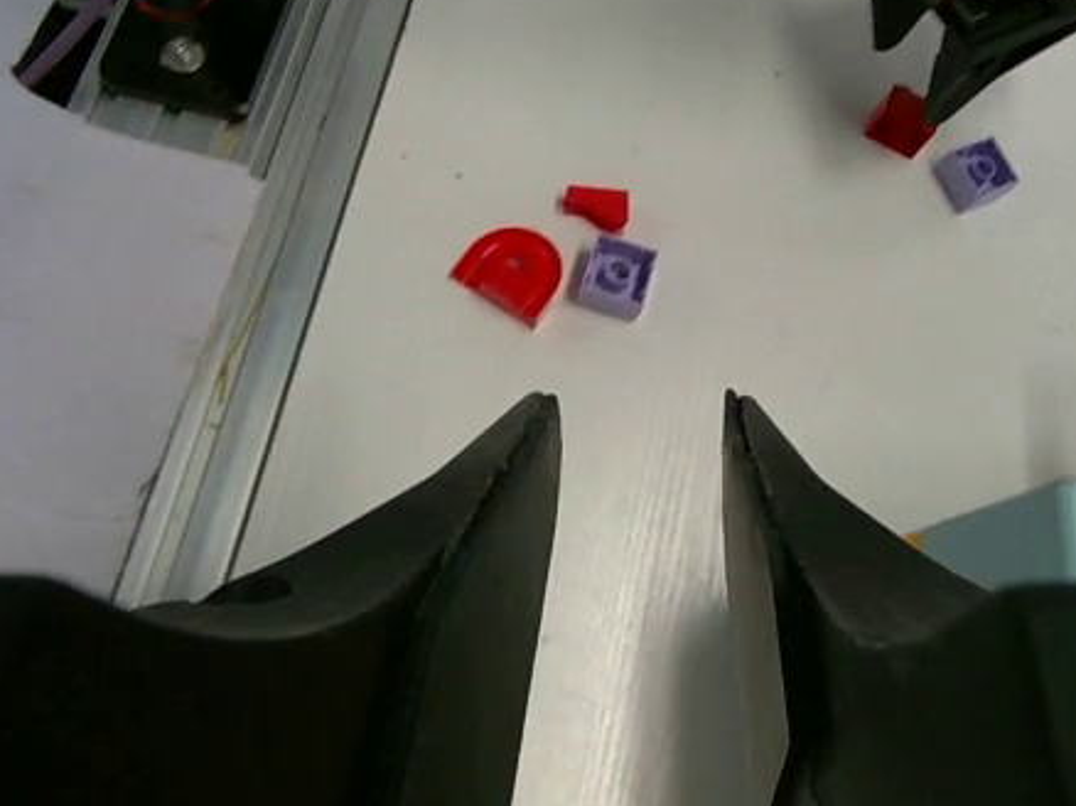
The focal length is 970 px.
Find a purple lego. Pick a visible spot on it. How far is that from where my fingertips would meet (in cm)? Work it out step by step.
Where the fingertips would meet: at (640, 419), depth: about 14.9 cm
Purple lego: at (617, 271), depth: about 47.8 cm
Ahead = object depth - fingertip depth = 47.8 - 14.9 = 32.9 cm
Right of the fingertips: about -2.5 cm
Down from the fingertips: about -3.6 cm
Total distance = sqrt(ahead^2 + right^2 + down^2) = sqrt(32.9^2 + (-2.5)^2 + (-3.6)^2) = 33.2 cm
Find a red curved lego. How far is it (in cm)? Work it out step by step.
Position in the image: (514, 266)
Edges: (477, 244), (554, 292)
Apparent span = sqrt((554 - 477)^2 + (292 - 244)^2) = 91 px
True span: about 4.6 cm
Distance from the camera = focal length * true span / apparent span = 970 * 4.6 / 91 = 49.0 cm
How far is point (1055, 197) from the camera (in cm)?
57.6
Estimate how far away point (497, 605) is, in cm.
10.4
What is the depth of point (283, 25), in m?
0.495
